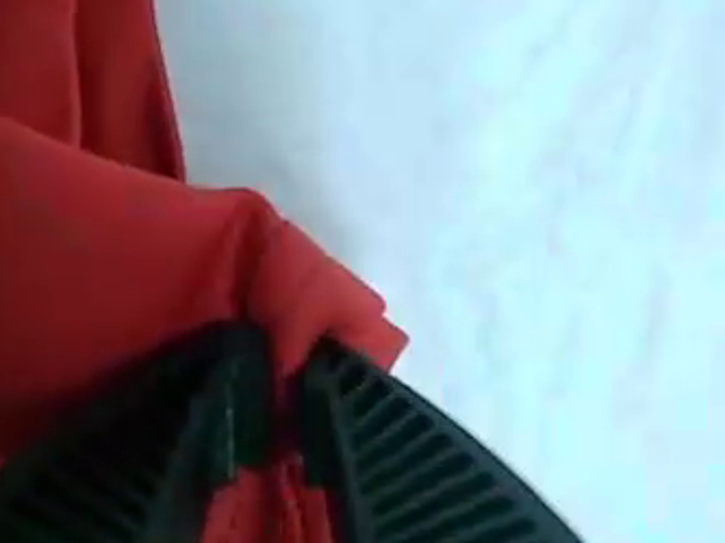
Along the camera's viewing axis, point 35,355 is 0.13m out.
Point 59,31 sits 0.11m from the camera.
The z-distance from the camera to point 602,405 is 0.15m.
